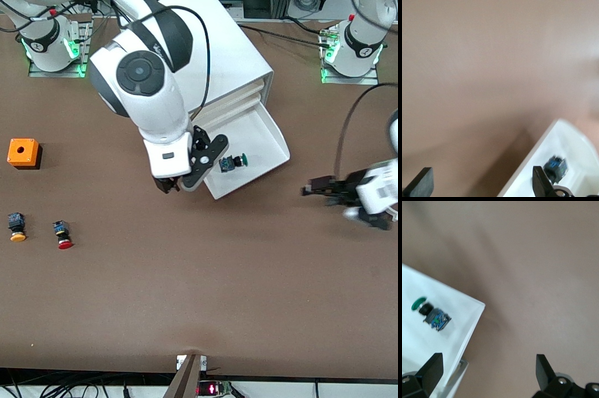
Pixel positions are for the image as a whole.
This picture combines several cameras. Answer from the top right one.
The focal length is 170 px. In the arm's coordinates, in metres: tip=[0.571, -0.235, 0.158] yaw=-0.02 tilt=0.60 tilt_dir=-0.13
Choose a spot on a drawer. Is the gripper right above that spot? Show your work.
Drawer: at (567, 139)
Going straight down, the gripper lands at: (434, 128)
Gap right in the picture ≈ 0.301 m
Gap up in the picture ≈ -0.063 m
Picture right, in the arm's axes = (cos(yaw), sin(yaw)) = (cos(-0.02), sin(-0.02)) = (1.000, -0.020)
Picture up, in the arm's axes = (-sin(yaw), cos(yaw)) = (0.020, 1.000)
Move = gap right * picture right + gap up * picture up = 0.301 * (1.000, -0.020) + (-0.063) * (0.020, 1.000) = (0.300, -0.069) m
New position = tip + move = (0.571, -0.235) + (0.300, -0.069) = (0.871, -0.304) m
Length of the move = sqrt(0.300^2 + (-0.069)^2) = 0.308 m
Lined up (within 0.02 m)? 0.308 >= 0.02, so no
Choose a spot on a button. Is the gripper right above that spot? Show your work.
Button: at (555, 167)
Going straight down, the gripper lands at: (434, 128)
Gap right in the picture ≈ 0.244 m
Gap up in the picture ≈ -0.116 m
Picture right, in the arm's axes = (cos(yaw), sin(yaw)) = (cos(-0.02), sin(-0.02)) = (1.000, -0.020)
Picture up, in the arm's axes = (-sin(yaw), cos(yaw)) = (0.020, 1.000)
Move = gap right * picture right + gap up * picture up = 0.244 * (1.000, -0.020) + (-0.116) * (0.020, 1.000) = (0.242, -0.121) m
New position = tip + move = (0.571, -0.235) + (0.242, -0.121) = (0.813, -0.356) m
Length of the move = sqrt(0.242^2 + (-0.121)^2) = 0.271 m
Lined up (within 0.02 m)? 0.271 >= 0.02, so no
